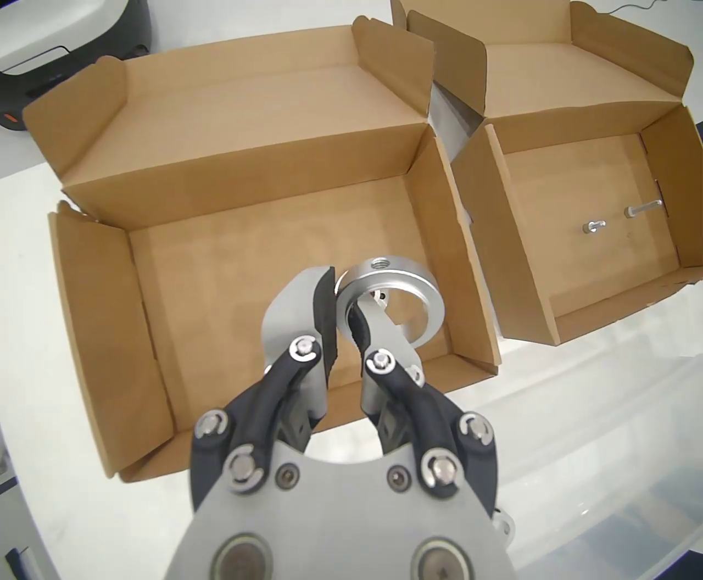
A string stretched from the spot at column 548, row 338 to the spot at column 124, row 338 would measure 15 in.
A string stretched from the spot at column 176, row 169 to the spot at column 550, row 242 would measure 16 in.
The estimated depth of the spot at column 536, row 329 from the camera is 9 in.
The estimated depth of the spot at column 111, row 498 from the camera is 9 in.
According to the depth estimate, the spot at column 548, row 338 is 9 in from the camera.
